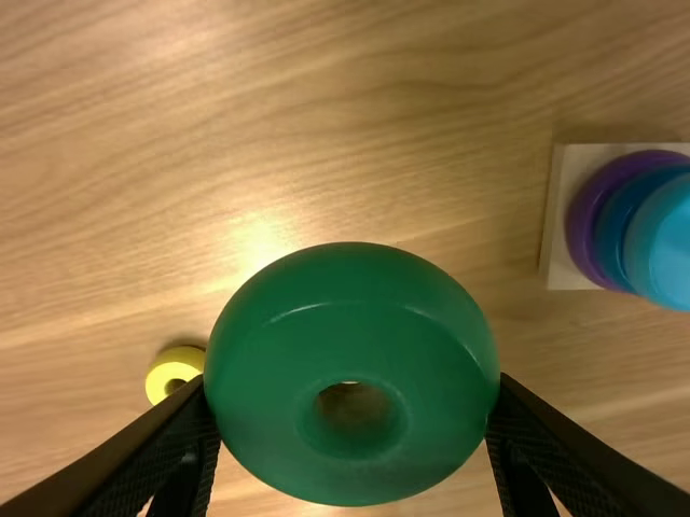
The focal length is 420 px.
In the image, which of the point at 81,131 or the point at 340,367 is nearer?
the point at 340,367

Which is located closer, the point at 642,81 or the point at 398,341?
the point at 398,341

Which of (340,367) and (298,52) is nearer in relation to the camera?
(340,367)

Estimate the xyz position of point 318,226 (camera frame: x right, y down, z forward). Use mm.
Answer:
(-18, -18, 257)

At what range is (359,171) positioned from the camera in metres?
0.247

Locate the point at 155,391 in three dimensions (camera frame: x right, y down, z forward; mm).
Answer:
(-125, 88, 272)

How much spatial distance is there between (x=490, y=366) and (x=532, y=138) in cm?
19.9

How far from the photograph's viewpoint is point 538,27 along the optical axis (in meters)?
0.222

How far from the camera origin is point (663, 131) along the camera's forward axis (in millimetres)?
238

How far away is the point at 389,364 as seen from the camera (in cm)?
7.7

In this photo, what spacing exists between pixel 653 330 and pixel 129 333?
0.350 metres

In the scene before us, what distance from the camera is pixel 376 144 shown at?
24.2 centimetres

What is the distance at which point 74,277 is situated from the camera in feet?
0.881

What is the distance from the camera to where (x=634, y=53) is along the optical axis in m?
0.225

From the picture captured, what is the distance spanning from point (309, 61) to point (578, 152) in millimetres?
152

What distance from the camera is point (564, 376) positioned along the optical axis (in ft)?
0.951

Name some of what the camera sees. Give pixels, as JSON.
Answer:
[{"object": "purple ring", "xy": [582, 221]}, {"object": "light blue ring", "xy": [668, 242]}, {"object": "yellow ring", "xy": [165, 369]}, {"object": "dark blue ring", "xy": [611, 231]}, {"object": "dark green ring", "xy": [350, 349]}]

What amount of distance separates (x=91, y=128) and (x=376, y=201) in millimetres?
170
